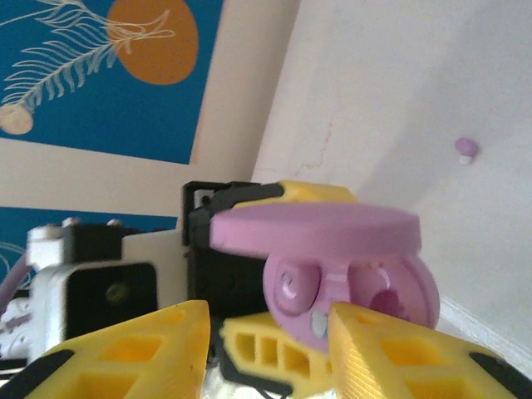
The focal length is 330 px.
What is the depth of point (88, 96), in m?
0.569
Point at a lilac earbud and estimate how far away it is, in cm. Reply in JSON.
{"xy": [296, 288], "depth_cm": 10.6}
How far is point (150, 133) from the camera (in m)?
0.640
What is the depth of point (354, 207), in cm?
9.1
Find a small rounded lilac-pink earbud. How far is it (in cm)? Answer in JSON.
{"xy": [466, 145], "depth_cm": 33.5}
